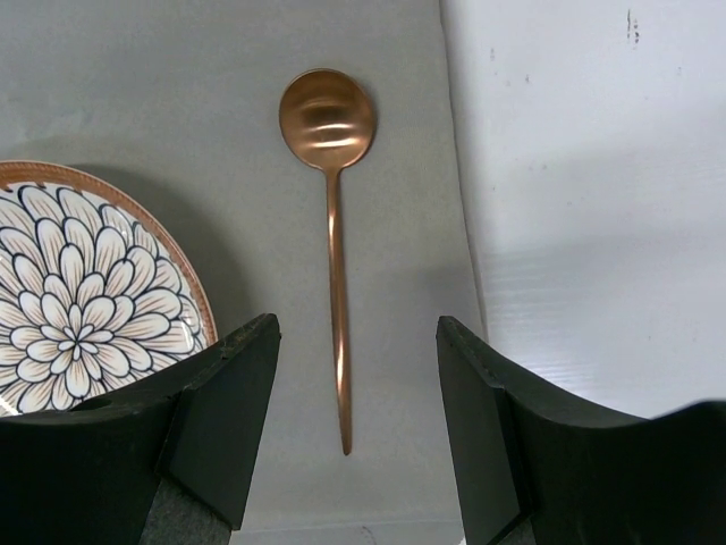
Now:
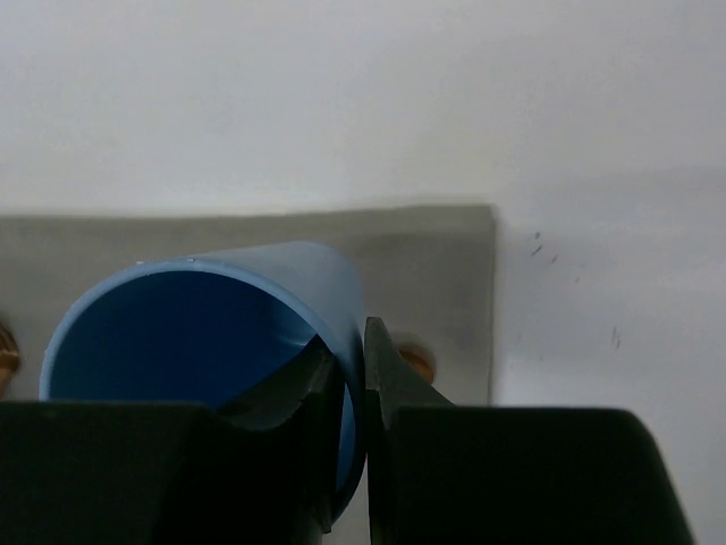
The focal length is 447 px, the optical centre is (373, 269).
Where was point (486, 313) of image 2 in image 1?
[439, 16]
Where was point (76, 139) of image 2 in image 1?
out of view
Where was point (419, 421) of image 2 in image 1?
on the gripper
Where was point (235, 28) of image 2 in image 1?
out of view
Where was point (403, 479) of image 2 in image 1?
on the gripper
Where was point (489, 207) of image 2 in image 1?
out of view
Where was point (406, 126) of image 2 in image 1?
out of view
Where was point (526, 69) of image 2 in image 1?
out of view
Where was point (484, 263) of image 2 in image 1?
out of view
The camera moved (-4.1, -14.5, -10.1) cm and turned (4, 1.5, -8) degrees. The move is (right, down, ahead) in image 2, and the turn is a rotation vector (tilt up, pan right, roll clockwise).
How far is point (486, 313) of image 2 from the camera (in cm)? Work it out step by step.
In image 1: (439, 16)
Lens distortion: small
Corrected for the turn = (439, 16) rotated by (-4, -1.5, 8) degrees = (456, 67)
Disparity in y = 67 - 313 = -246 px
Pixels from centre = 67 - 269 = -202 px
Depth = (focal length * move down - pixels from centre * move ahead) / disparity = (447 * (-14.5) - (-202) * (-10.1)) / (-246) = (-6481.5 - 2040.2) / (-246) = -8521.7 / (-246) = 34.6 cm
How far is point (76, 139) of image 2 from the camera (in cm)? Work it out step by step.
In image 1: out of view, so can't triangulate
Depth: about 36.2 cm
